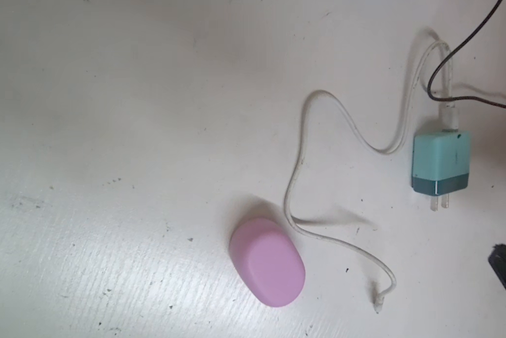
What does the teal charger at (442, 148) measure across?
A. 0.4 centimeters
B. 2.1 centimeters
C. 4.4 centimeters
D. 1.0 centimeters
C
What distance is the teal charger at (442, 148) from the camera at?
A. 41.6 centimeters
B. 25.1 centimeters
B
